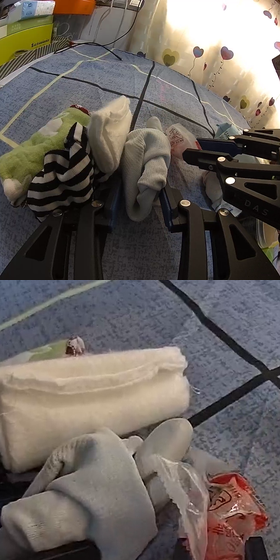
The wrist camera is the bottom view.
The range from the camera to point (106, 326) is 23.2 cm.
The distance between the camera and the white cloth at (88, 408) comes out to 14.4 cm.
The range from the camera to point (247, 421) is 17.8 cm.
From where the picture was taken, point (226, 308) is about 23.6 cm away.
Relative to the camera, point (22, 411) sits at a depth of 13.1 cm.
